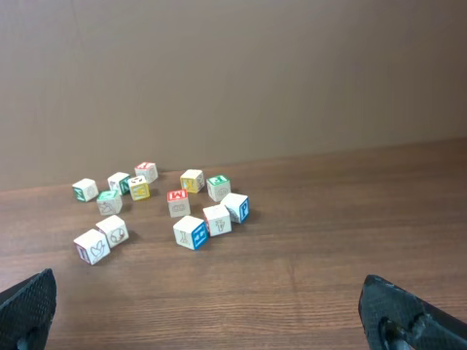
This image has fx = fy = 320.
How wide is the pale wooden football-marked cube near (90, 242), so I know how far to open the claw?
=> 3.8 centimeters
Please tell me the depth of the pale wooden football-marked cube near (90, 242) as seen from the camera.
=> 40.6 centimeters
